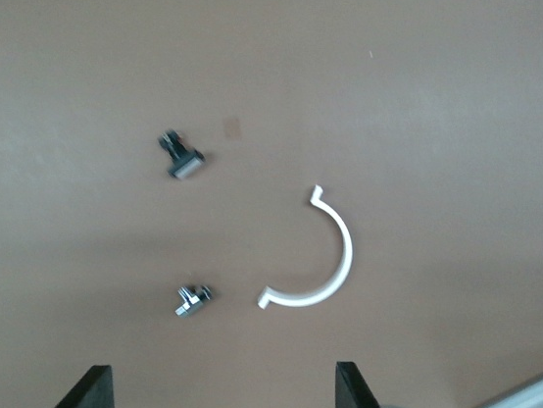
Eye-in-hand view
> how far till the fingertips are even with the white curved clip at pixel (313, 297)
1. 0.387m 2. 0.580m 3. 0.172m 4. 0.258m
1. 0.387m
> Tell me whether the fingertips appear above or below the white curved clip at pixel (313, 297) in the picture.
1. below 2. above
1. below
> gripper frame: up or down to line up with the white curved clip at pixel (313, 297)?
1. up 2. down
2. down
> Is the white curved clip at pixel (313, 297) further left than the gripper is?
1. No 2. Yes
1. No
